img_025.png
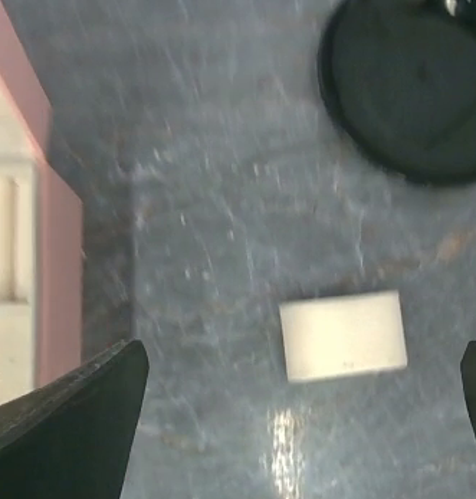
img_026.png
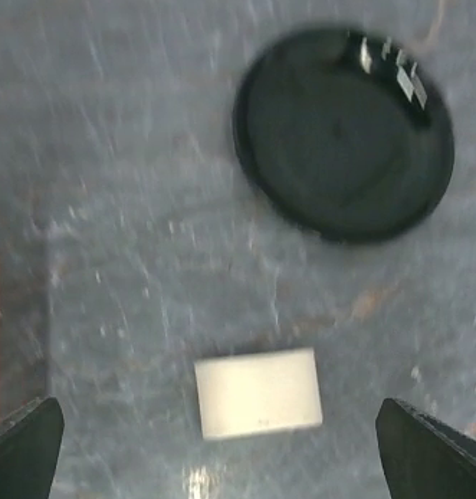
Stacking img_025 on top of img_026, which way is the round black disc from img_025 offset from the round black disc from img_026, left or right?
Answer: right
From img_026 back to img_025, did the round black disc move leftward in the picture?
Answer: no
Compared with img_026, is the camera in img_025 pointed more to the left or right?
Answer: left
